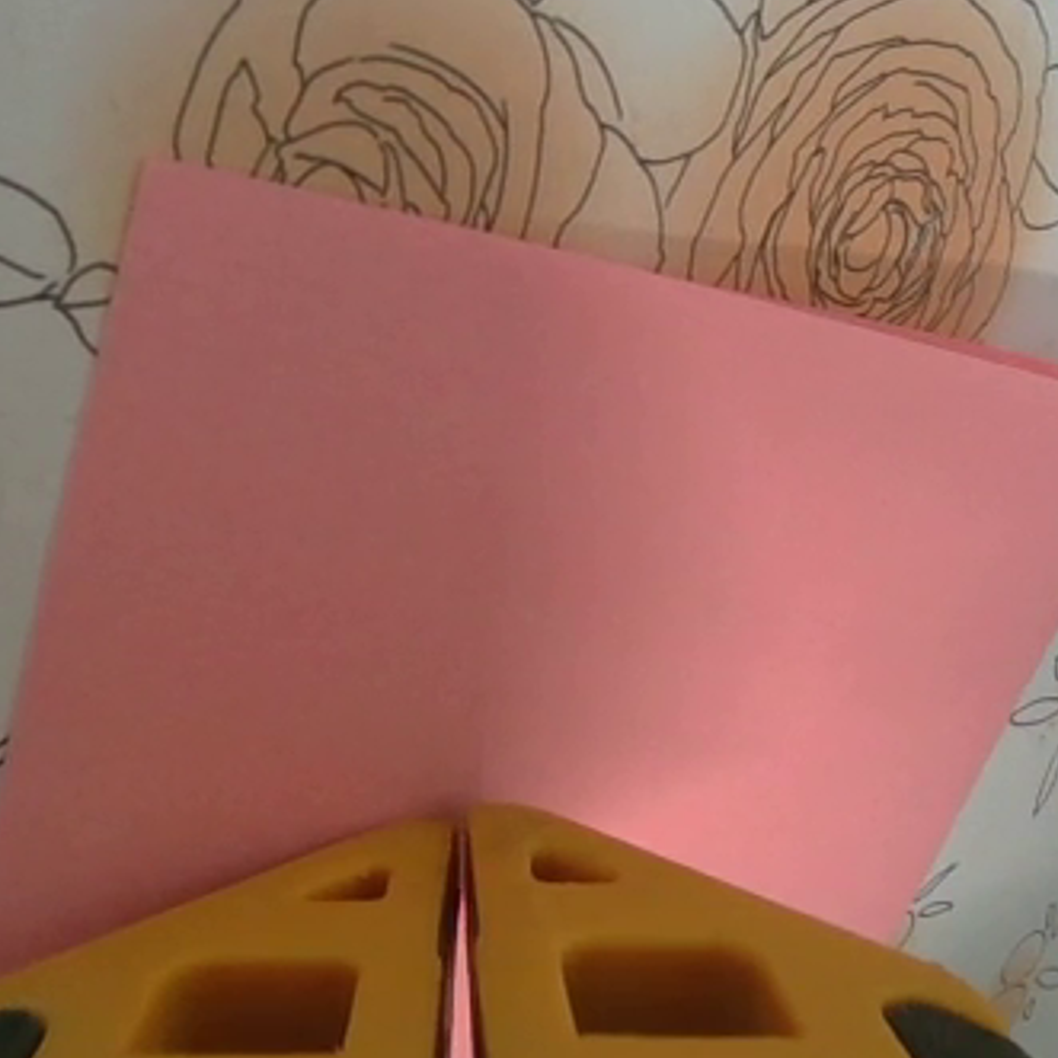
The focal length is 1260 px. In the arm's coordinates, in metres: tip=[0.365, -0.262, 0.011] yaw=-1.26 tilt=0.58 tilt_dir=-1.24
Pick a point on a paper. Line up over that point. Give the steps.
Paper: at (576, 535)
Spot straight below the gripper: (449, 861)
Offset right in the picture ≈ 0.008 m
Offset up in the picture ≈ 0.028 m
Picture right, in the arm's axes = (cos(yaw), sin(yaw)) = (cos(-1.26), sin(-1.26)) = (0.306, -0.952)
Picture up, in the arm's axes = (-sin(yaw), cos(yaw)) = (0.952, 0.306)
Move = offset right * picture right + offset up * picture up = 0.008 * (0.306, -0.952) + 0.028 * (0.952, 0.306) = (0.029, 0.001) m
New position = tip + move = (0.365, -0.262) + (0.029, 0.001) = (0.394, -0.261) m
Distance to move = sqrt(0.029^2 + 0.001^2) = 0.029 m
Lined up already (within 0.02 m)? 0.029 >= 0.02, so no
